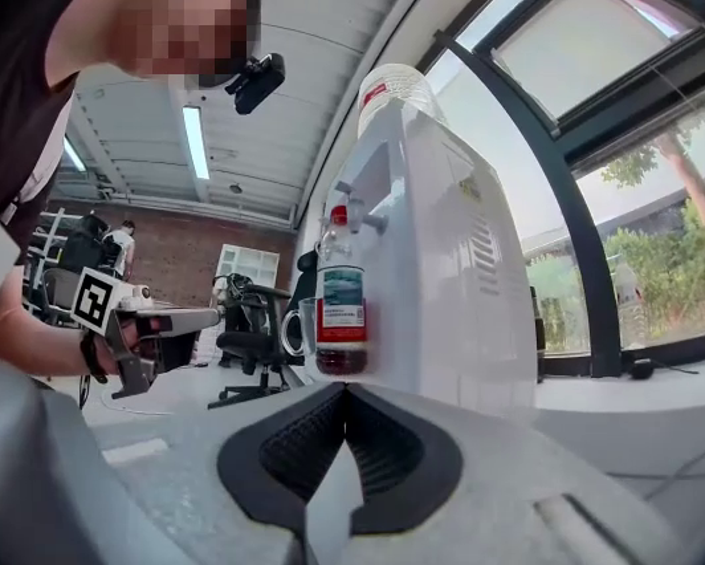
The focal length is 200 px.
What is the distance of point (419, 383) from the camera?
5.35 inches

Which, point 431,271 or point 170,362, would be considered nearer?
point 431,271

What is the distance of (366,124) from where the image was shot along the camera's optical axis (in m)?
0.42

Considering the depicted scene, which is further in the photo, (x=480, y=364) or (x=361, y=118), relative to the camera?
(x=361, y=118)

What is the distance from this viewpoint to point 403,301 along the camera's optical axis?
166mm

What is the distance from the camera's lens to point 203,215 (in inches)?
124.17

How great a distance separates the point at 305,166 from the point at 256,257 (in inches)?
69.61

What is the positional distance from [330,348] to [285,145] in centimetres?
296.7

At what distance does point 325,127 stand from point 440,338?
9.057ft

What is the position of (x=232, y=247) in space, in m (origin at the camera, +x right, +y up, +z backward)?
(-2.134, 0.633, -3.229)

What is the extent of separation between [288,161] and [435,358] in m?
3.20

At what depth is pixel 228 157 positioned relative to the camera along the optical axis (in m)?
2.40

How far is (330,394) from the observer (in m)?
0.09

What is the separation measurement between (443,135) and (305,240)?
2736 millimetres

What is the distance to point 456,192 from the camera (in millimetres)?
214

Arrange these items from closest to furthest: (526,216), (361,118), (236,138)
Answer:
1. (361,118)
2. (526,216)
3. (236,138)

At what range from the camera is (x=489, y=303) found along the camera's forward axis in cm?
19.1

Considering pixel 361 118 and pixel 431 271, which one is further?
pixel 361 118

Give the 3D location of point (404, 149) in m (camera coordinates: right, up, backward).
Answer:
(0.059, 0.150, -0.199)

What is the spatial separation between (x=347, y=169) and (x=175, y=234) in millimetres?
4235

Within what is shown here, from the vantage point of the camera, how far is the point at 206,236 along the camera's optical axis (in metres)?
3.17

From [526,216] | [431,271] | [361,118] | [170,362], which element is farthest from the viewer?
[526,216]

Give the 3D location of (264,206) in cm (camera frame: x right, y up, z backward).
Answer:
(-171.5, 149.4, -359.0)
